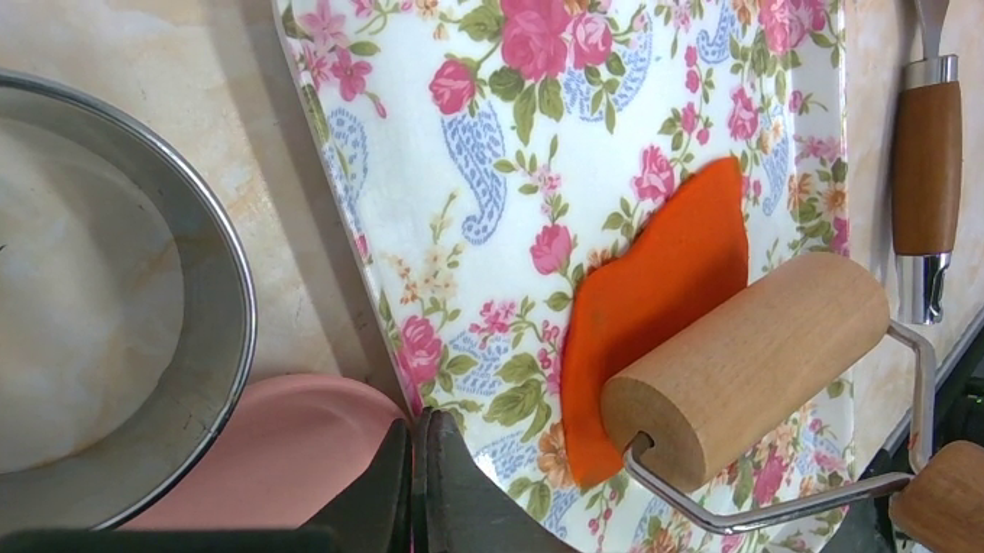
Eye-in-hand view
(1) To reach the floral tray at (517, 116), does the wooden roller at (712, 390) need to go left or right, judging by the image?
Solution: Left
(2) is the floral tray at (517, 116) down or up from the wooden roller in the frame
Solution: Up
